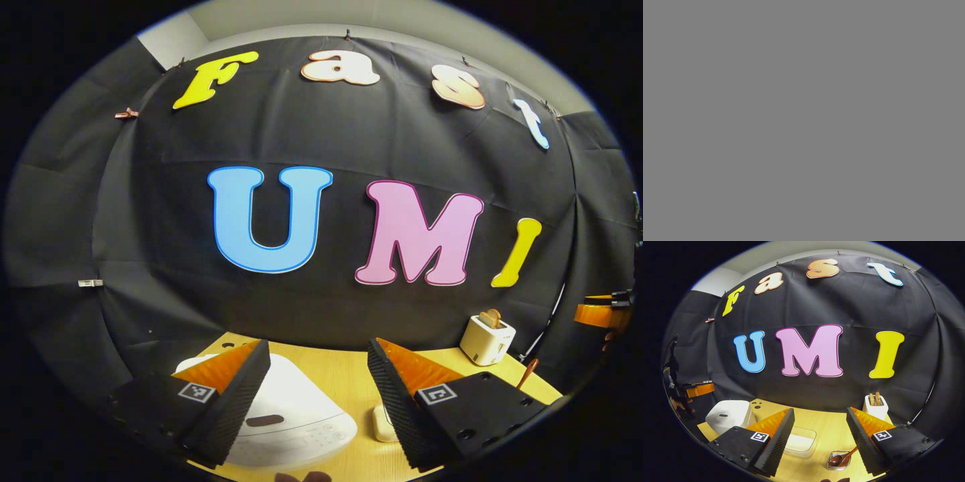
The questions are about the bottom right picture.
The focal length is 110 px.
which farther the point at (787, 339) vs the point at (783, 391): The point at (783, 391)
which farther the point at (832, 292) vs the point at (797, 422): The point at (797, 422)
the point at (858, 312) z distance from camera: 41.7 cm
the point at (901, 367) camera range: 40.9 cm
the point at (859, 327) depth estimate: 44.0 cm
